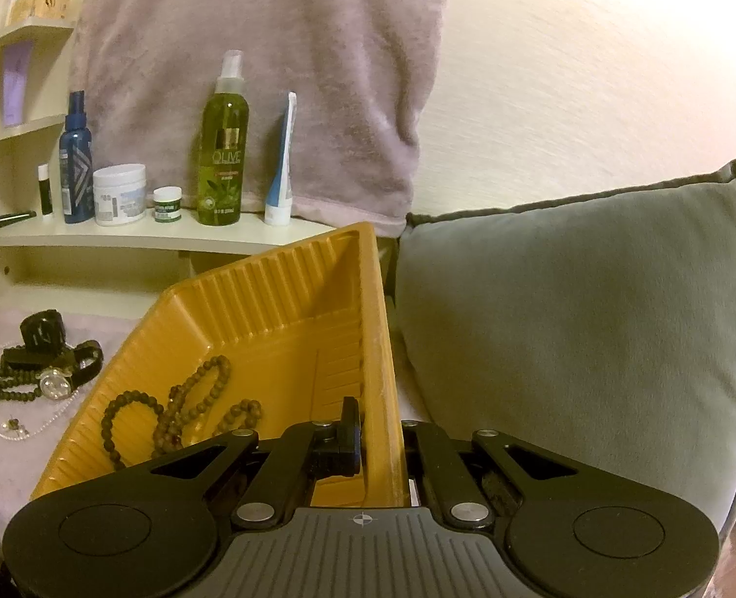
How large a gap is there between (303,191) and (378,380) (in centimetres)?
31.1

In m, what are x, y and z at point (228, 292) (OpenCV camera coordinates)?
(-0.123, -0.006, 0.307)

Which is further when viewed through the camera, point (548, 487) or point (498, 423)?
point (498, 423)

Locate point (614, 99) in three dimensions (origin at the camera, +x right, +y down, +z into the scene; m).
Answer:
(0.367, -0.305, 0.394)

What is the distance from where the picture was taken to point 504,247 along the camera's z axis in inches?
10.40

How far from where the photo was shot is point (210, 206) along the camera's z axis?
0.333 meters

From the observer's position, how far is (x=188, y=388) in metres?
0.267

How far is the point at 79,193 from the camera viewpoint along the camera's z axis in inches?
11.68

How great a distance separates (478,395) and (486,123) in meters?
0.341

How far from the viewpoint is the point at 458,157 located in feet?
1.412

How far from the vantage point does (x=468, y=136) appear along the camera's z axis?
0.417 meters

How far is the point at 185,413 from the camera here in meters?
0.242

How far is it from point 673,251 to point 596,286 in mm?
57

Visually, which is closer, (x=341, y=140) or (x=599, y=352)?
(x=599, y=352)

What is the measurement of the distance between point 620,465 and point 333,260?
253 millimetres

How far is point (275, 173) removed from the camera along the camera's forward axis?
34.0 centimetres

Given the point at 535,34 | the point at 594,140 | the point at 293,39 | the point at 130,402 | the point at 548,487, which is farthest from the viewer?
the point at 594,140
